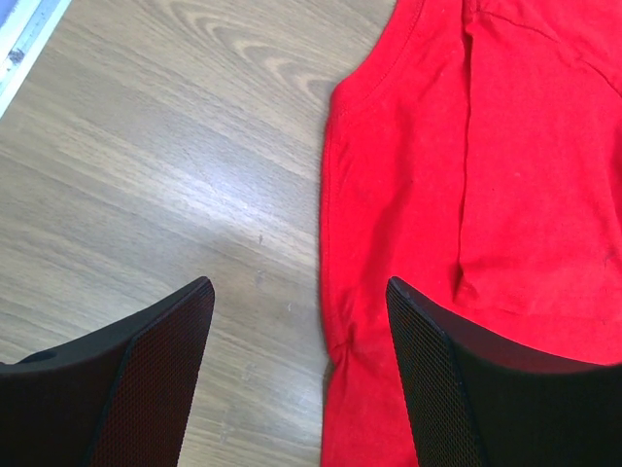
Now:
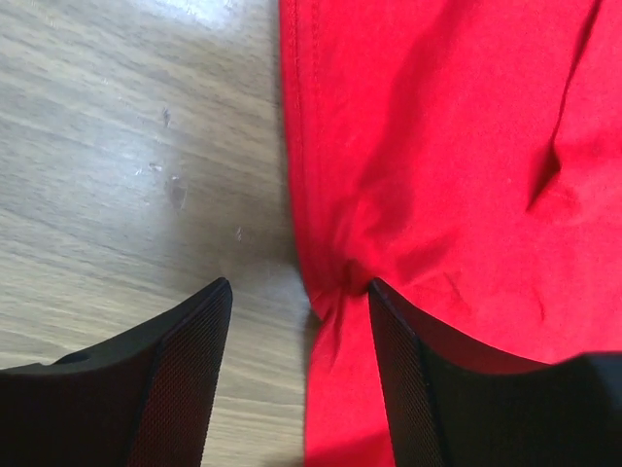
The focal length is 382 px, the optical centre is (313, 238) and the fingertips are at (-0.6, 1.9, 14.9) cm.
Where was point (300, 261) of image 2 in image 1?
[324, 324]
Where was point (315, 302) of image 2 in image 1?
[332, 351]
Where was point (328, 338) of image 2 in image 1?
[339, 379]
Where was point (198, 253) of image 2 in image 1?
[264, 317]
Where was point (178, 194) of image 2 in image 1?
[259, 280]
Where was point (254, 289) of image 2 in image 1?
[293, 345]
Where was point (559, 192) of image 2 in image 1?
[466, 286]
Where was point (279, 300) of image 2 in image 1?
[309, 354]
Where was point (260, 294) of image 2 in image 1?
[297, 348]
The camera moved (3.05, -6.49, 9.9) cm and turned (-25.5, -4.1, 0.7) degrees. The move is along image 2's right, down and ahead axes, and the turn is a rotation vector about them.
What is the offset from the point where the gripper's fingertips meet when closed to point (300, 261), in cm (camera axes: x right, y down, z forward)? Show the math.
Match in image 1: (324, 324)
Lens distortion: small
With the camera's turn undone = (324, 324) rotated by (25.5, 4.1, -0.7) degrees = (352, 151)
Parallax in y = 151 - 261 = -110 px
Pixels from centre = 151 - 238 = -87 px
Depth = (focal length * move down - pixels from centre * move ahead) / parallax = (382 * (-6.49) - (-87) * 9.9) / (-110) = (-2479.18 - (-861.3)) / (-110) = -1617.88 / (-110) = 14.7 cm
Right of the camera = (x - centre x) * depth / focal length = (300 - 313) * 14.7 / 382 = -0.5 cm
Down from the camera = (y - centre y) * depth / focal length = (261 - 238) * 14.7 / 382 = 0.9 cm
From the fingertips = (right, down, depth) - fingertips = (-0.5, 0.9, 14.7) - (-0.6, 1.9, 14.9) = (0.1, -1.0, -0.2) cm
Between the fingers? maybe
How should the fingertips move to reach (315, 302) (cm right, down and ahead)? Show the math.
Match in image 1: (332, 351)
Lens distortion: small
With the camera's turn undone = (332, 351) rotated by (25.5, 4.1, -0.7) degrees = (359, 177)
Parallax in y = 177 - 302 = -125 px
Pixels from centre = 177 - 238 = -61 px
Depth = (focal length * move down - pixels from centre * move ahead) / parallax = (382 * (-6.49) - (-61) * 9.9) / (-125) = (-2479.18 - (-603.9)) / (-125) = -1875.28 / (-125) = 15.0 cm
Right of the camera = (x - centre x) * depth / focal length = (315 - 313) * 15.0 / 382 = 0.1 cm
Down from the camera = (y - centre y) * depth / focal length = (302 - 238) * 15.0 / 382 = 2.5 cm
From the fingertips = (right, down, depth) - fingertips = (0.1, 2.5, 15.0) - (-0.6, 1.9, 14.9) = (0.7, 0.6, 0.1) cm
Between the fingers? yes
